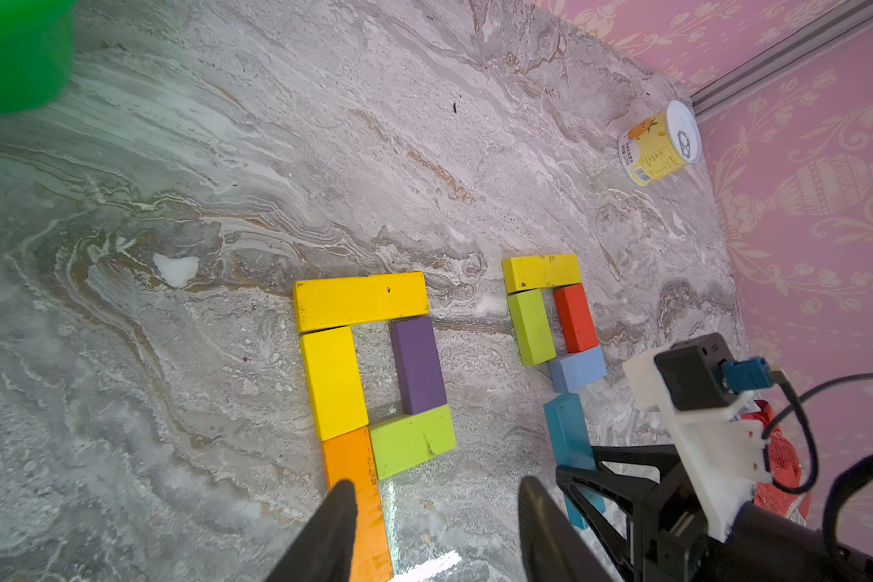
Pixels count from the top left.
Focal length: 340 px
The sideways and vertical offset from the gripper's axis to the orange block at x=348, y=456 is 5 cm to the left and 9 cm down.
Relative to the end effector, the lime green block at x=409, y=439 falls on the left.
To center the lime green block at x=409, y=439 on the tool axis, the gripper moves 2 cm to the left and 9 cm down.
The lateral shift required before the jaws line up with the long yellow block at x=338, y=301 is 6 cm to the left.
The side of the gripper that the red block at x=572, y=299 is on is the right.
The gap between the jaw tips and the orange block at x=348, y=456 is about 13 cm.
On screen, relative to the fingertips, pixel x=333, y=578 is lower.
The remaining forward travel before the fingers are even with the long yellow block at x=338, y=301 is 13 cm.
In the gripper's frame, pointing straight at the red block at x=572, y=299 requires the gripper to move down.
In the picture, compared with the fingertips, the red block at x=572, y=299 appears higher.
